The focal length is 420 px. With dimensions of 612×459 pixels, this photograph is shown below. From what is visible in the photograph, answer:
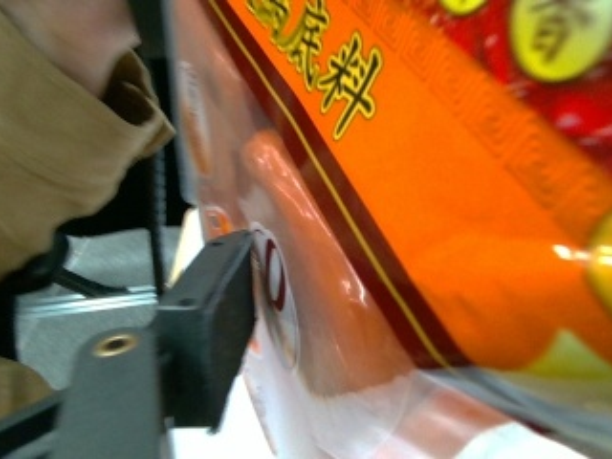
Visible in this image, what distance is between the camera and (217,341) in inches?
3.13

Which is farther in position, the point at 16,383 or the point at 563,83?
the point at 16,383

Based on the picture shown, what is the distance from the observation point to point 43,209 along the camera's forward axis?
0.289 meters

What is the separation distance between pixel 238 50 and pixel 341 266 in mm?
52

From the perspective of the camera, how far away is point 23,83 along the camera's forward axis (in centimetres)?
23.6

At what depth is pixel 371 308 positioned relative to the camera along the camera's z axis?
0.068m

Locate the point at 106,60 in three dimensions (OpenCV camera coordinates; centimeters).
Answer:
(-10.9, -9.3, 23.5)

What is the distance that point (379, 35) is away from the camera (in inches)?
2.37

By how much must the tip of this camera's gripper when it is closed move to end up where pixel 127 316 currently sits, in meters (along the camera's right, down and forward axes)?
(-0.559, 0.259, 1.193)

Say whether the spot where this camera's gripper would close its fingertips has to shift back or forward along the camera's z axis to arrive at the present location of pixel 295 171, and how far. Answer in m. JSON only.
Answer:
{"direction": "back", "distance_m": 0.032}

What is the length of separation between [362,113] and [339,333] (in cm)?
4.1

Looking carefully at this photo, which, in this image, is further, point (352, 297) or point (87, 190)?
point (87, 190)

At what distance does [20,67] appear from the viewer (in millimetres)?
232

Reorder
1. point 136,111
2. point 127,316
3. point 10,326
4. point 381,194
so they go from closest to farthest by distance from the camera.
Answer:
point 381,194
point 136,111
point 10,326
point 127,316

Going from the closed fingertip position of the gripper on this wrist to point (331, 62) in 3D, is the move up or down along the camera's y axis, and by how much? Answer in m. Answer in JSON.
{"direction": "up", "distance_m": 0.034}

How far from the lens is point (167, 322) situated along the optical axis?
76 mm

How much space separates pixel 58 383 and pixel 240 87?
4.187 ft

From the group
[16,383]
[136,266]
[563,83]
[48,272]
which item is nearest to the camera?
[563,83]

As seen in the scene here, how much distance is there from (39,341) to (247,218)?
1400mm

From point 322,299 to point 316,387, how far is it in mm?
26

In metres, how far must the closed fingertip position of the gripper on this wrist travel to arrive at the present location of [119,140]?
0.210

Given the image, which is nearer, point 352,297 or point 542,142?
point 542,142

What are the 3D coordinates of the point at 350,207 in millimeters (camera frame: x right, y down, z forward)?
(7, -4, 68)

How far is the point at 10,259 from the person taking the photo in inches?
12.67

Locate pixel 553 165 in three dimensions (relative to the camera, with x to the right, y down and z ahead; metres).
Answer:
(0.028, -0.007, 0.045)

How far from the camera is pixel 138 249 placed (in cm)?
158.1

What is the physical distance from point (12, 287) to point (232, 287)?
384mm
